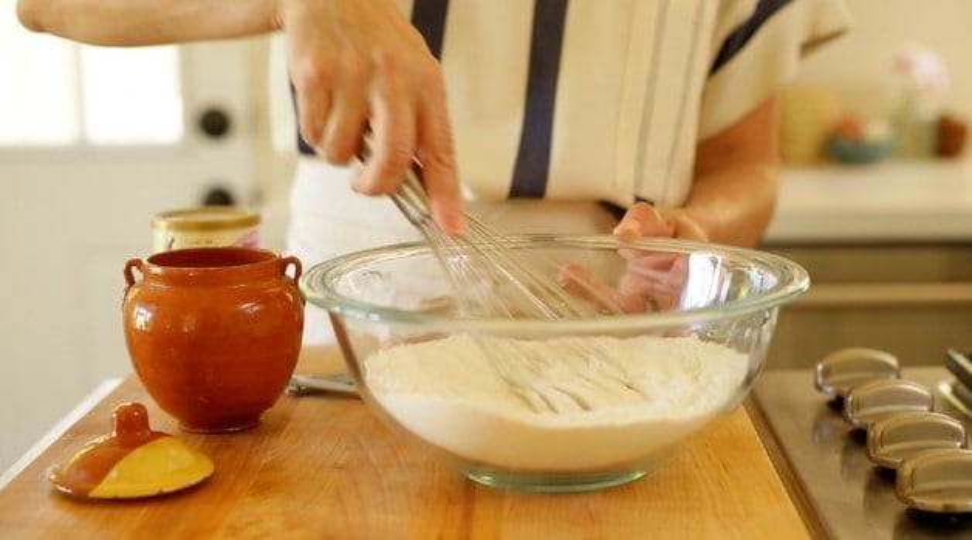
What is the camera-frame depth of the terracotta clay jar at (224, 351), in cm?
73.5
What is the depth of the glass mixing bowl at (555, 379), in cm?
65.0
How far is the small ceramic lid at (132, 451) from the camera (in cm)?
66.4
